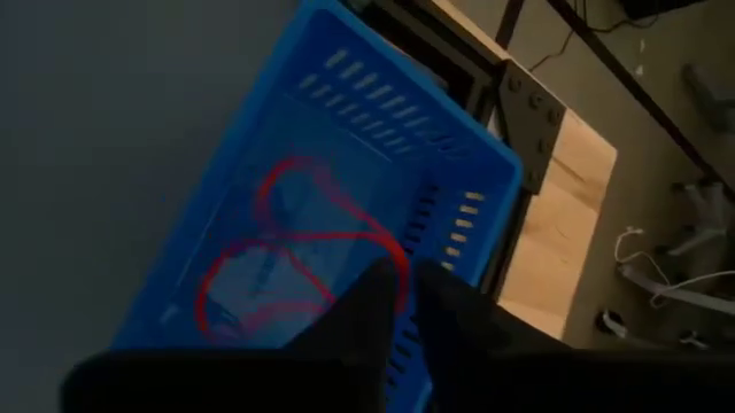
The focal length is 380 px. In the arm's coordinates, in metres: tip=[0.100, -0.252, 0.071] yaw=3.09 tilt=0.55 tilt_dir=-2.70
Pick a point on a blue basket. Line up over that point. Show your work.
Blue basket: pixel (346, 108)
Spot straight below the gripper: (311, 231)
Gap right in the picture ≈ 0.012 m
Gap up in the picture ≈ 0.057 m
Picture right, in the arm's axes = (cos(yaw), sin(yaw)) = (cos(3.09), sin(3.09)) = (-0.999, 0.052)
Picture up, in the arm's axes = (-sin(yaw), cos(yaw)) = (-0.052, -0.999)
Move = gap right × picture right + gap up × picture up = 0.012 × (-0.999, 0.052) + 0.057 × (-0.052, -0.999) = (-0.015, -0.056) m
New position = tip + move = (0.100, -0.252) + (-0.015, -0.056) = (0.085, -0.308) m
Length of the move = √((-0.015)² + (-0.056)²) = 0.058 m
Lined up before moving (within 0.02 m)? 0.058 ≥ 0.02, so no
